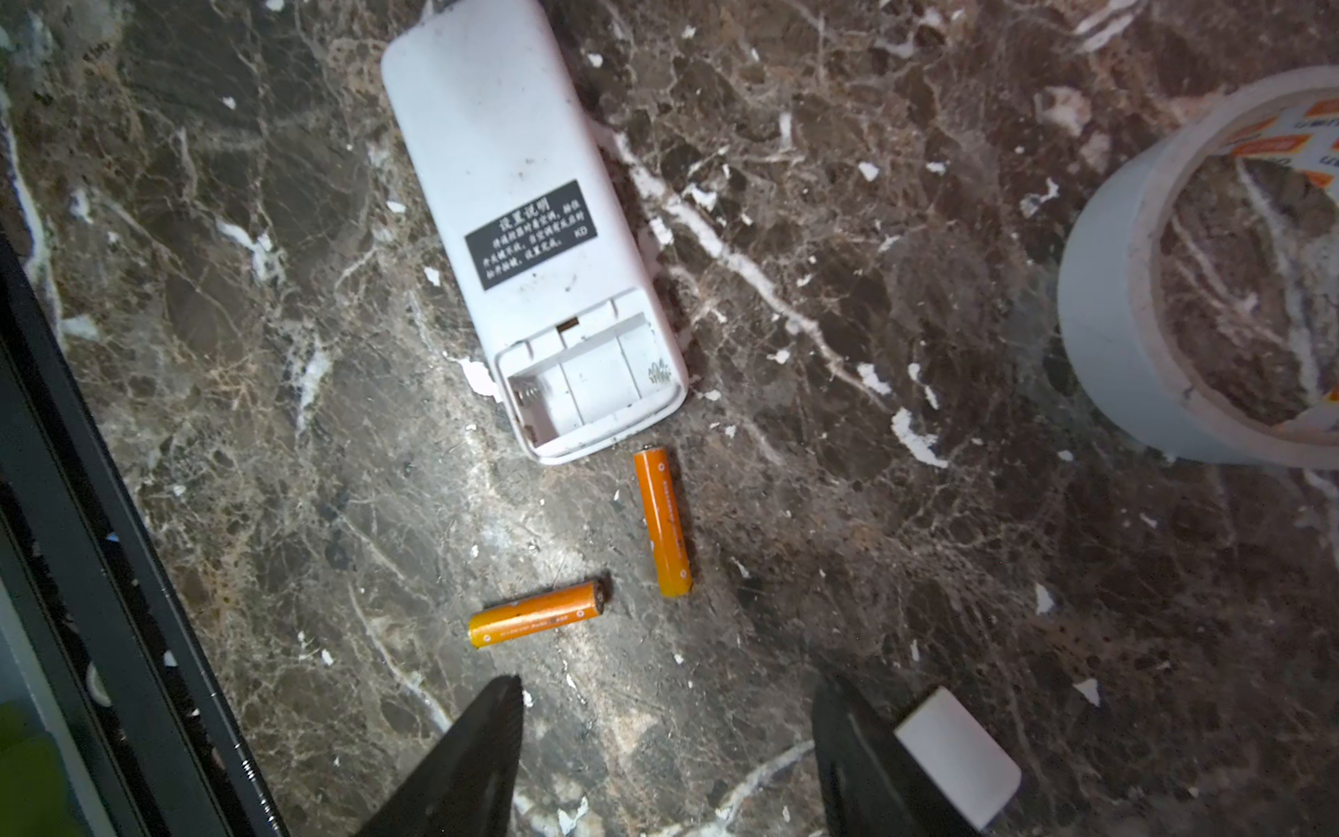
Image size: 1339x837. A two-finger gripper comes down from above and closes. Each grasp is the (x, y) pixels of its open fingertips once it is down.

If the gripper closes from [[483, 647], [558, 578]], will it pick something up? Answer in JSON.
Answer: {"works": false, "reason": "slips"}

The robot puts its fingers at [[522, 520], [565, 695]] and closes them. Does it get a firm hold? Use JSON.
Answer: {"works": true}

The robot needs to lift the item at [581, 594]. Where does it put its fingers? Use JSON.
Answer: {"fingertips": [[529, 556], [554, 661]]}

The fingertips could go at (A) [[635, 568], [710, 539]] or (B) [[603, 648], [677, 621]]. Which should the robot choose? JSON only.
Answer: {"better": "A", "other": "misses"}

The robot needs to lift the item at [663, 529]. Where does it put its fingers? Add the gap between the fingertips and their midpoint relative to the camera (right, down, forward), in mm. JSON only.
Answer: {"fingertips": [[615, 529], [715, 506]], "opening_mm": 32, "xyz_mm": [0, 25, 149]}

